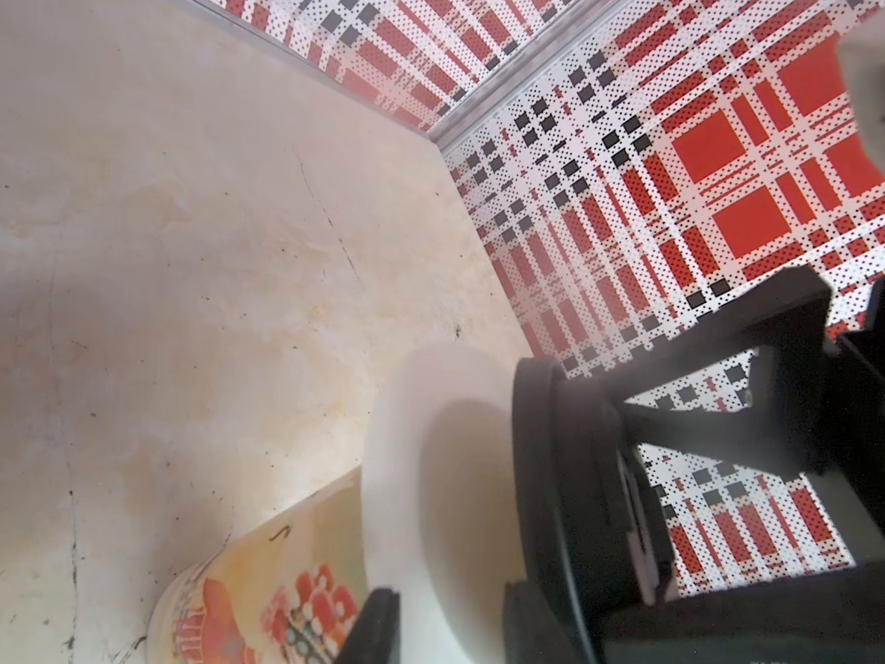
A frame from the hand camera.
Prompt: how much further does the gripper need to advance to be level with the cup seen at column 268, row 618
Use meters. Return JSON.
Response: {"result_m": 0.038}

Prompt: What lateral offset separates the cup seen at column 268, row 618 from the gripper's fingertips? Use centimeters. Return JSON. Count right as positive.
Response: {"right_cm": -5.8}

